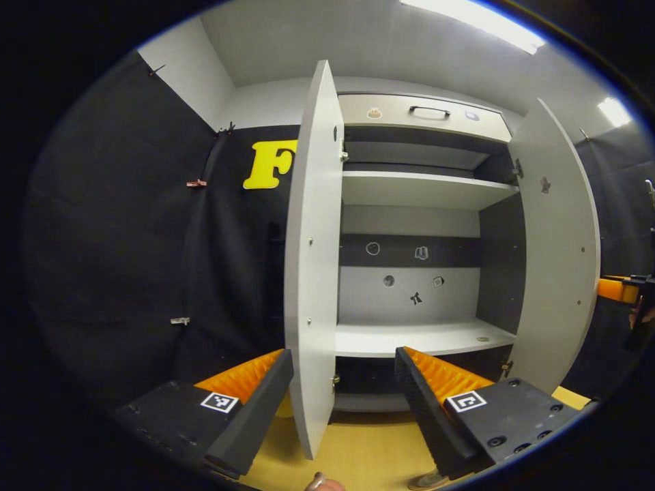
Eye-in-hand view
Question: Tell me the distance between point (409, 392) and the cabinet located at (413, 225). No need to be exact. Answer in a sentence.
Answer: My estimate is 67 centimetres.

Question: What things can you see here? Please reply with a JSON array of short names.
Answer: ["cabinet", "yellow letter F", "black curtain", "clips", "stickers", "ceiling lights", "gripper fingers"]

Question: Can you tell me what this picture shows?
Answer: A fisheye view from a gripper with orange-lined fingers facing a white and grey cabinet with empty shelves, with black cloth and a yellow letter F beside it.

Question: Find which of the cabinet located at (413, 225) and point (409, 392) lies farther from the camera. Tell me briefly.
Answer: the cabinet located at (413, 225)

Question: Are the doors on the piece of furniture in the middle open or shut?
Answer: Both of its doors are open.

